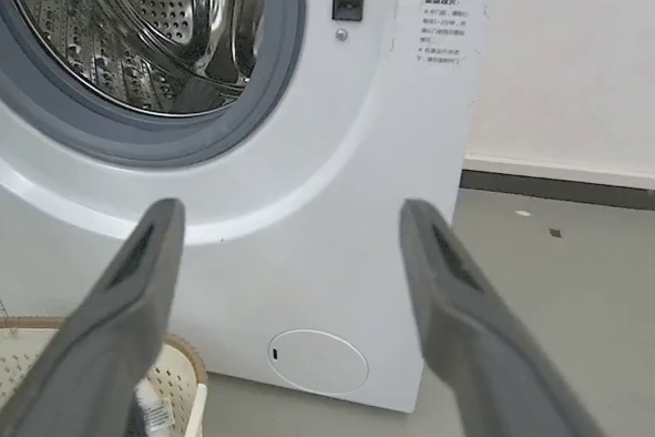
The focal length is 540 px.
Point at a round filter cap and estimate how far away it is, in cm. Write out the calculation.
Pixel: (316, 362)
Edges: (268, 350), (367, 373)
Size in the image = √((367 - 268)² + (373 - 350)²) = 102 px
Actual size ≈ 11.4 cm
Depth = focal length · actual size / size in the image = 540 · 11.4 / 102 = 60.4 cm
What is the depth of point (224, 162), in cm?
50.8
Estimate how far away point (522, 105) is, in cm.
91.6
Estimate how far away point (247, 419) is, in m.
0.659
